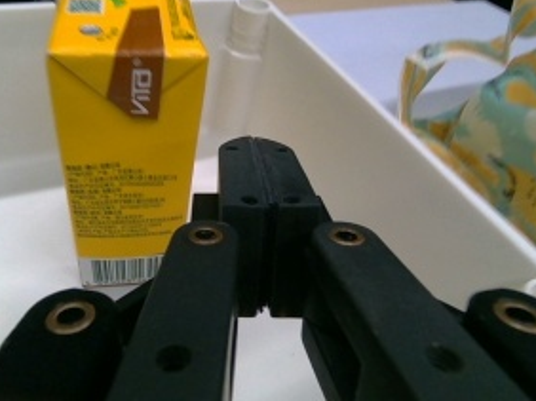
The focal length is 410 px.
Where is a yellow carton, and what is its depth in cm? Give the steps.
Position in the image: (128, 54)
Opposite edges: (56, 123), (198, 123)
Span in the image = 198 - 56 = 142 px
Real span ≈ 4.0 cm
Distance from the camera = focal length × real span / span in the image = 410 × 4.0 / 142 = 11.5 cm
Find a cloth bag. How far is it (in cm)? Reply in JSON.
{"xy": [531, 139], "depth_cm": 15.3}
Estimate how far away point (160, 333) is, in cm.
5.2
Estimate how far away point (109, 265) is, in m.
0.160
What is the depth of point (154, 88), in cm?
11.3
